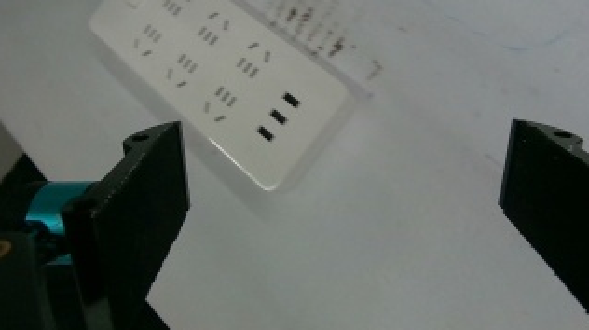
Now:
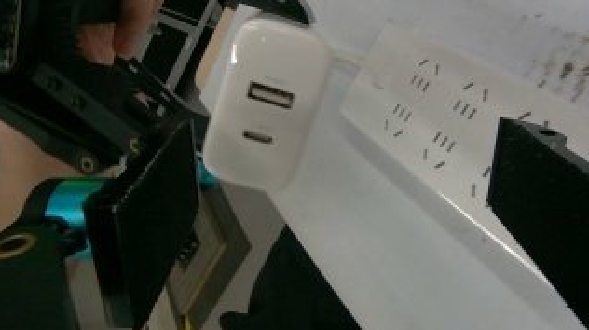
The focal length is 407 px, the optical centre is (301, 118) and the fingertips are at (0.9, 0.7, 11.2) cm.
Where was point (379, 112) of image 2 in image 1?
[130, 31]
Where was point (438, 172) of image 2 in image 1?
[180, 90]
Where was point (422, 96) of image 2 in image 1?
[172, 19]
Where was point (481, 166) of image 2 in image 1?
[215, 86]
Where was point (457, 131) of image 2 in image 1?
[199, 55]
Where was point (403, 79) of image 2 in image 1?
[156, 1]
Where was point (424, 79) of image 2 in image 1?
[176, 3]
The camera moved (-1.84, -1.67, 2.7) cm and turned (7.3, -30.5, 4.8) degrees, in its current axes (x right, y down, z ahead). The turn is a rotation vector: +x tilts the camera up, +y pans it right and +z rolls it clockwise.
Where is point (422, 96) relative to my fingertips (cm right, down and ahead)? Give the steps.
Same point in image 1: (172, 19)
Lens distortion: small
With the camera's turn undone = (172, 19) rotated by (-7.3, 30.5, -4.8) degrees = (389, 77)
Disparity in x = 389 - 422 = -33 px
Pixels from centre = 389 - 301 = 88 px
Depth = (focal length * move right - pixels from centre * move ahead) / disparity = (407 * (-1.84) - 88 * 2.7) / (-33) = (-748.88 - 237.6) / (-33) = -986.48 / (-33) = 29.9 cm
Right of the camera = (x - centre x) * depth / focal length = (422 - 301) * 29.9 / 407 = 8.9 cm
Down from the camera = (y - centre y) * depth / focal length = (96 - 118) * 29.9 / 407 = -1.6 cm
From the fingertips = (right, down, depth) - fingertips = (8.9, -1.6, 29.9) - (0.9, 0.7, 11.2) = (8.0, -2.3, 18.7) cm
Between the fingers? no
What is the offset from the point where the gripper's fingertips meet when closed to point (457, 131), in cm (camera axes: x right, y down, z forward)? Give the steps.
Same point in image 1: (199, 55)
Lens distortion: small
With the camera's turn undone = (199, 55) rotated by (-7.3, 30.5, -4.8) degrees = (418, 108)
Disparity in x = 418 - 457 = -39 px
Pixels from centre = 418 - 301 = 117 px
Depth = (focal length * move right - pixels from centre * move ahead) / disparity = (407 * (-1.84) - 117 * 2.7) / (-39) = (-748.88 - 315.9) / (-39) = -1064.78 / (-39) = 27.3 cm
Right of the camera = (x - centre x) * depth / focal length = (457 - 301) * 27.3 / 407 = 10.5 cm
Down from the camera = (y - centre y) * depth / focal length = (131 - 118) * 27.3 / 407 = 0.9 cm
From the fingertips = (right, down, depth) - fingertips = (10.5, 0.9, 27.3) - (0.9, 0.7, 11.2) = (9.6, 0.2, 16.1) cm
Between the fingers? no
